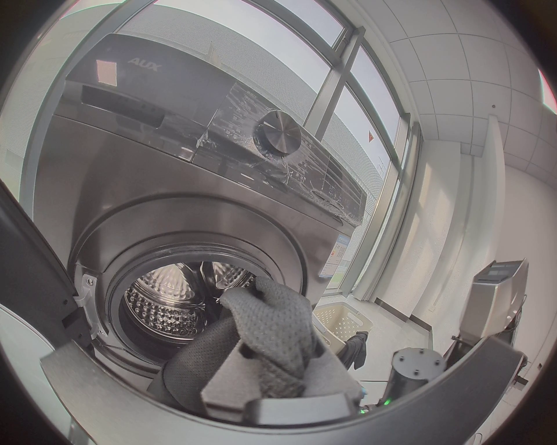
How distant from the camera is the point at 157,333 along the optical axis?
239 millimetres

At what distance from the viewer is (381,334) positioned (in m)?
1.10

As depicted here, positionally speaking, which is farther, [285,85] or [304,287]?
[285,85]

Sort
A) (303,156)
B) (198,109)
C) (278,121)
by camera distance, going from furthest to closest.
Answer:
(303,156)
(278,121)
(198,109)

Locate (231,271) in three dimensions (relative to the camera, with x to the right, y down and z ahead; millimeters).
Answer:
(-183, 194, 566)

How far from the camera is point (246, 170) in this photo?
0.17 m

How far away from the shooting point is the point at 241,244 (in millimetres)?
217

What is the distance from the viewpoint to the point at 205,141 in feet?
0.46

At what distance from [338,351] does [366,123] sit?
1806 millimetres

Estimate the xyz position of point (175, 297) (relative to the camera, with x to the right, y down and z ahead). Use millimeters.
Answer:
(-368, 270, 440)

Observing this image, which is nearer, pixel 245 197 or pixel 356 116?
pixel 245 197

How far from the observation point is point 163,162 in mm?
127

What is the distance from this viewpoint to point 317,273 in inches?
12.78

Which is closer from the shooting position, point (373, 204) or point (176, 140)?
point (176, 140)

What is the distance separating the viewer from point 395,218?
1.70 metres

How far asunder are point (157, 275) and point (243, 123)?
0.53m

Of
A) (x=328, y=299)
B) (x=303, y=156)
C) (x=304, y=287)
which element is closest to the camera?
(x=303, y=156)

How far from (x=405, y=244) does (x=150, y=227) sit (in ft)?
8.23

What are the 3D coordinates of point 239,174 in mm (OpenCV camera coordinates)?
(-46, -57, 173)

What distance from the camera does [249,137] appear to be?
0.526 ft

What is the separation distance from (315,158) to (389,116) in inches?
83.97

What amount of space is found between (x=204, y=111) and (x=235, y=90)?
0.170 feet

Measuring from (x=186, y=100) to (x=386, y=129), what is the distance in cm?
197.1
